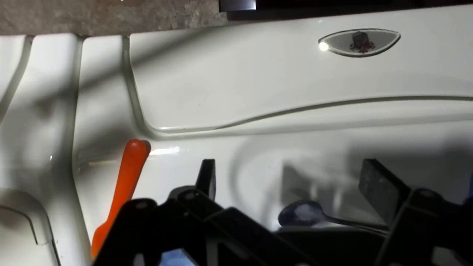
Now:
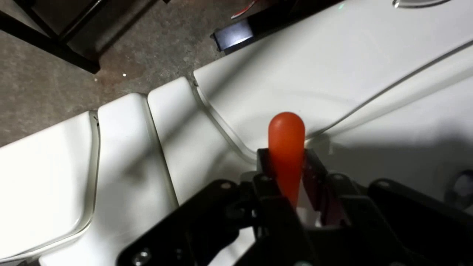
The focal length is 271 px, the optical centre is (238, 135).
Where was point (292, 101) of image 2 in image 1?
[195, 94]
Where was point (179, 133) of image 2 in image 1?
[96, 86]
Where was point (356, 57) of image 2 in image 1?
[266, 77]
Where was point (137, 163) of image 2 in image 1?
[49, 99]
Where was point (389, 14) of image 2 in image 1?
[313, 50]
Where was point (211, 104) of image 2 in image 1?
[133, 71]
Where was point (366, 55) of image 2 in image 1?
[276, 79]
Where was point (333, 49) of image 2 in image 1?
[253, 63]
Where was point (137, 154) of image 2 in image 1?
[52, 90]
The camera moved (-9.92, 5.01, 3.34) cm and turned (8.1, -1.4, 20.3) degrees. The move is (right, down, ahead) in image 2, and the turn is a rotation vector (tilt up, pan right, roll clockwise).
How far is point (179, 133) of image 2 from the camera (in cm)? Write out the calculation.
In image 1: (96, 86)
Lens distortion: small
Corrected for the turn = (96, 86) rotated by (-8.1, 1.4, -20.3) degrees = (103, 174)
Parallax in x = 103 - 179 = -76 px
Pixels from centre = 103 - 238 = -135 px
Depth = (focal length · move right - pixels from centre · move ahead) / parallax = (271 · (-9.92) - (-135) · 3.34) / (-76) = (-2688.32 - (-450.9)) / (-76) = -2237.42 / (-76) = 29.4 cm
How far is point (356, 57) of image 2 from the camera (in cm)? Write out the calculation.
In image 1: (266, 77)
Lens distortion: small
Corrected for the turn = (266, 77) rotated by (-8.1, 1.4, -20.3) degrees = (257, 108)
Parallax in x = 257 - 356 = -99 px
Pixels from centre = 257 - 238 = 19 px
Depth = (focal length · move right - pixels from centre · move ahead) / parallax = (271 · (-9.92) - 19 · 3.34) / (-99) = (-2688.32 - 63.46) / (-99) = -2751.78 / (-99) = 27.8 cm
